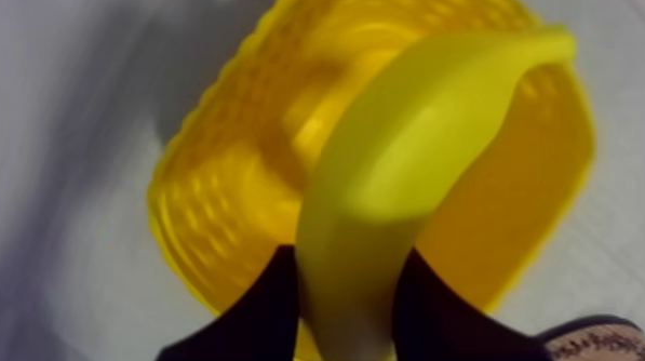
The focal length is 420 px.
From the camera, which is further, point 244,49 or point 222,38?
point 222,38

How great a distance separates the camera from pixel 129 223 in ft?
1.046

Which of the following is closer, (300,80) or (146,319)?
(300,80)

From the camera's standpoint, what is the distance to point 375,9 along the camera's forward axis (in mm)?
275

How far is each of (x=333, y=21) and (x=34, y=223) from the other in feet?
1.020

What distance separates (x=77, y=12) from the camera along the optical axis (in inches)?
11.53

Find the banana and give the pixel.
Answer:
(407,157)

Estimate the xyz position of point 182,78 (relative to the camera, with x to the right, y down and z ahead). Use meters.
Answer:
(-0.110, -0.079, 0.306)

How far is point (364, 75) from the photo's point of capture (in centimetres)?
29.6

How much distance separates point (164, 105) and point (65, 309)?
0.215m

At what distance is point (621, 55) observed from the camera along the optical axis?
31.0cm

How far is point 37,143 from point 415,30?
1.082ft

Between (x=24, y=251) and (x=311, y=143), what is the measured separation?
0.289 meters

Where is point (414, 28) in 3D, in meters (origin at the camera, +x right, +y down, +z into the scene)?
(0.066, -0.111, 0.286)

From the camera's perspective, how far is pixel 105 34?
0.297m

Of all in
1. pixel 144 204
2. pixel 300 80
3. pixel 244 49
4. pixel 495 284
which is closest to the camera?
pixel 244 49

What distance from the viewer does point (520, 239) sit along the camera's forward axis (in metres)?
0.219

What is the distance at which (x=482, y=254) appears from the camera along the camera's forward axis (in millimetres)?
238
